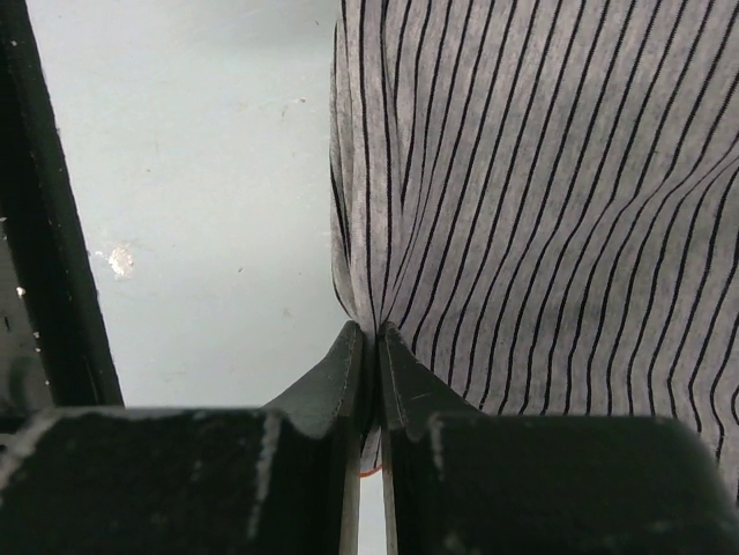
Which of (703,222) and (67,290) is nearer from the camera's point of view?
(703,222)

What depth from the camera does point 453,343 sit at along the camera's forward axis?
0.536 ft

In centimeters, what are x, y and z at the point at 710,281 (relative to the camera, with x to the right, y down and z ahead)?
(11.2, 0.4, 14.7)

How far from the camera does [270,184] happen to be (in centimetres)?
16.7

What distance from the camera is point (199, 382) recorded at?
7.74 inches

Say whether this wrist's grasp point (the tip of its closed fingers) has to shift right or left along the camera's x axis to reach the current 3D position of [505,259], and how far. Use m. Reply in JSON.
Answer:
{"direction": "right", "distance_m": 0.046}

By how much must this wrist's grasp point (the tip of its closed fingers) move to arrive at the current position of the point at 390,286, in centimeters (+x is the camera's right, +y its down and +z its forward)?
(0.8, -1.2, 0.5)

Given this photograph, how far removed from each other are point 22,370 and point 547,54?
0.254 m

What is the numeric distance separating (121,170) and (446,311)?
5.34 inches

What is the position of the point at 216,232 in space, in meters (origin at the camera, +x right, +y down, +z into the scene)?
(-0.060, -0.015, 0.176)

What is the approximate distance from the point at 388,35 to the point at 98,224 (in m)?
0.136

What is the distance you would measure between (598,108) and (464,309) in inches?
2.98

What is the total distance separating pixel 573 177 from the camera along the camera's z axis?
14.3 cm

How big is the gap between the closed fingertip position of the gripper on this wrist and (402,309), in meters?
0.016

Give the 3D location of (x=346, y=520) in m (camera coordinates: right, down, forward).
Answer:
(-0.004, 0.043, 0.077)

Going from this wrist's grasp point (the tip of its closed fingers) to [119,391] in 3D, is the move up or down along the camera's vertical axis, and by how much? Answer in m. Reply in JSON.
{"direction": "down", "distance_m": 0.039}

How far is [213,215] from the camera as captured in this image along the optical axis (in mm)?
174

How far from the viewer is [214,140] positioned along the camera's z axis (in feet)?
0.546

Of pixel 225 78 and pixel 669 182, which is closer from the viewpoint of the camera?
pixel 669 182

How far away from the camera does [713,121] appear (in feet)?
0.434

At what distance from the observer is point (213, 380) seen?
7.68 inches

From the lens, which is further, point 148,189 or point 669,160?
point 148,189

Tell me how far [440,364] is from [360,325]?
0.138 feet

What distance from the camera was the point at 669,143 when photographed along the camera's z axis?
0.136m

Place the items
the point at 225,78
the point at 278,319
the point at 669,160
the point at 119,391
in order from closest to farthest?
1. the point at 669,160
2. the point at 225,78
3. the point at 278,319
4. the point at 119,391

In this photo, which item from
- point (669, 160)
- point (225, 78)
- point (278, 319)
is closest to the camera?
point (669, 160)

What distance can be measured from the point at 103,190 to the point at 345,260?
0.337 feet
